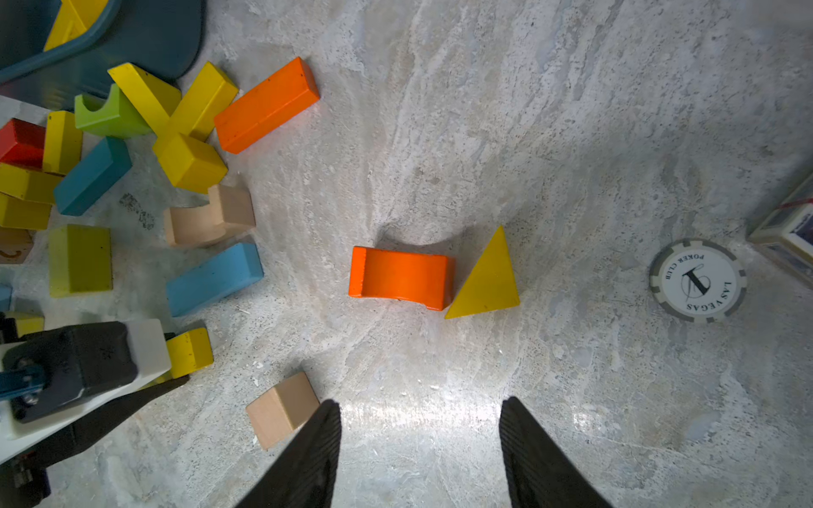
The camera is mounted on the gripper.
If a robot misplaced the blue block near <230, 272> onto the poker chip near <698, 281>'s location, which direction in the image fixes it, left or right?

left

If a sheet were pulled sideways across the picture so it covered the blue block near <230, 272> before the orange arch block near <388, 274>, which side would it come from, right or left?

left

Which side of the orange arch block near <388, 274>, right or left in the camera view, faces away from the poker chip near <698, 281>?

left

